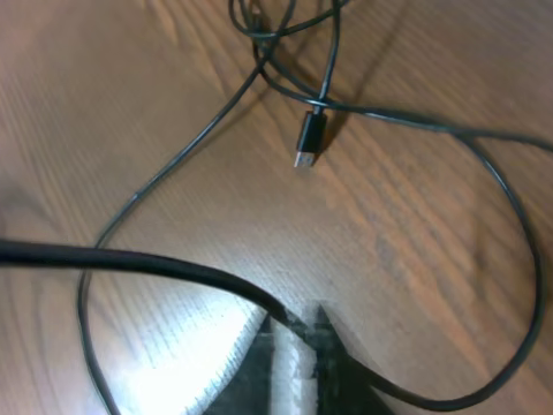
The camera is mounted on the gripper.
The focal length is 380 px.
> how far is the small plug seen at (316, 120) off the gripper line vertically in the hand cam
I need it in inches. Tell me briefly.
Move 0.7 inches up.
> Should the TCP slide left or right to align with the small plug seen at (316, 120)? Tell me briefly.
Right for the small plug seen at (316, 120).
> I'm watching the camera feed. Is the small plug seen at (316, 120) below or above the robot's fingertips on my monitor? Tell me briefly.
The small plug seen at (316, 120) appears above the robot's fingertips in the image.
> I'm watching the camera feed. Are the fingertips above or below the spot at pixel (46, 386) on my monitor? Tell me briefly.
In the picture, the fingertips are above the spot at pixel (46, 386).
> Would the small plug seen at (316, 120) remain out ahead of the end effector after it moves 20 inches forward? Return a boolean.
false
